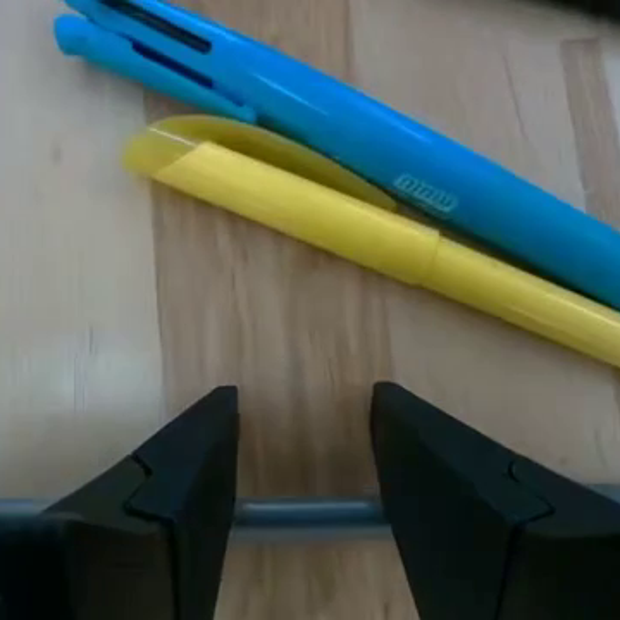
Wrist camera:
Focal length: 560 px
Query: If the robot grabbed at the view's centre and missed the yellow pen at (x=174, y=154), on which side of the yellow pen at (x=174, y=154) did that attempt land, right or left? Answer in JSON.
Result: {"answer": "right"}
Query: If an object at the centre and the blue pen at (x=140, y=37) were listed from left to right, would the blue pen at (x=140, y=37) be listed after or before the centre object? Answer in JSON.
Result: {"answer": "before"}
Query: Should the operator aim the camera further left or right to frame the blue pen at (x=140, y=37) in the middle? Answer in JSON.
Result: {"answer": "left"}
